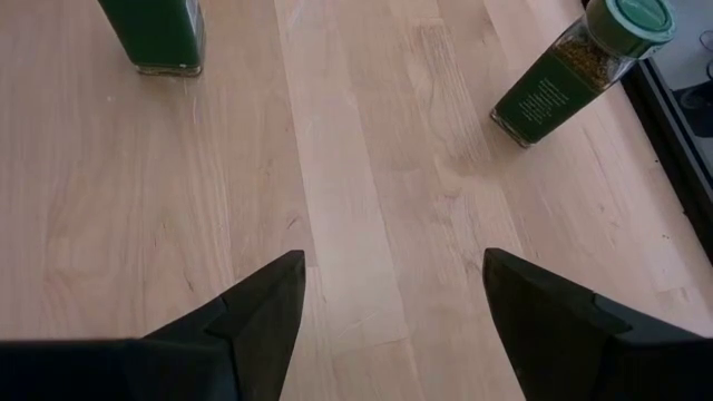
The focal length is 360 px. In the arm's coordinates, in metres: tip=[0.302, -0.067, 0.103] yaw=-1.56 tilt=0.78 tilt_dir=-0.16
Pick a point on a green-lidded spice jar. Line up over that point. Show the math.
Green-lidded spice jar: at (625, 28)
Spot straight below the gripper: (343, 308)
Gap right in the image ~ 0.125 m
Gap up in the image ~ 0.128 m
Image right, in the arm's axes = (cos(yaw), sin(yaw)) = (cos(-1.56), sin(-1.56)) = (0.011, -1.000)
Image up, in the arm's axes = (-sin(yaw), cos(yaw)) = (1.000, 0.011)
Move = gap right * image right + gap up * image up = 0.125 * (0.011, -1.000) + 0.128 * (1.000, 0.011) = (0.129, -0.124) m
Target = tip + move = (0.302, -0.067) + (0.129, -0.124) = (0.431, -0.191) m
Length of the move = sqrt(0.129**2 + (-0.124)**2) = 0.179 m
Lined up before moving (within 0.02 m)? 0.179 >= 0.02, so no
